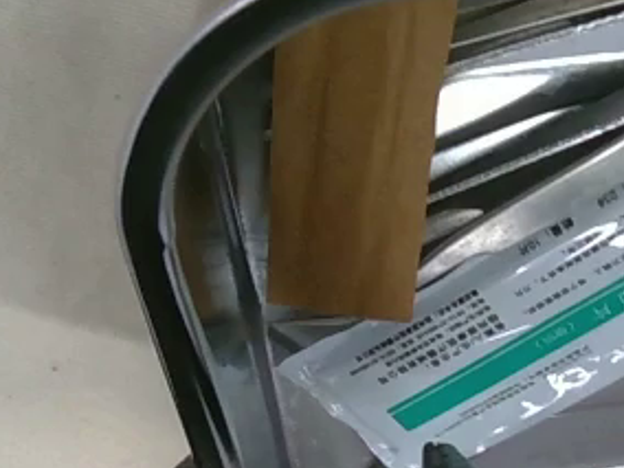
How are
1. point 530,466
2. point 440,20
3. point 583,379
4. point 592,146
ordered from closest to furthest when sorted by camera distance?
point 440,20, point 592,146, point 583,379, point 530,466

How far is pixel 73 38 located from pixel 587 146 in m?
0.076

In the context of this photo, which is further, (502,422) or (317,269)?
(502,422)

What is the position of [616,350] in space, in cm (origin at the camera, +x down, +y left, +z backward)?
(2.1, -5.6, -15.2)

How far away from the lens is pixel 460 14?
12.0cm

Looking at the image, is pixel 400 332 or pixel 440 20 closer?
pixel 440 20

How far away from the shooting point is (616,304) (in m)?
0.146

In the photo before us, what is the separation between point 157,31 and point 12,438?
0.095 metres

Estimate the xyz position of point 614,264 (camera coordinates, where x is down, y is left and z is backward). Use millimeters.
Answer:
(5, -51, -142)

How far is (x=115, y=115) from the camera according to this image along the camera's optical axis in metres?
0.130

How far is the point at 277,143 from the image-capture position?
11.5 centimetres

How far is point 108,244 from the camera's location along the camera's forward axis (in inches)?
5.71

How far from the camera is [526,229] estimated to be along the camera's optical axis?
13.7 centimetres

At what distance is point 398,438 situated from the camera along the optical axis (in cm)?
16.1

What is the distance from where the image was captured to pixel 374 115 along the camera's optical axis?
111 millimetres

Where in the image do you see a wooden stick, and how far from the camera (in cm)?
(357, 152), 11.4 cm

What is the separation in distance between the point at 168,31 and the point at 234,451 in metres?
0.058

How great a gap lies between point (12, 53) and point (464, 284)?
77 mm
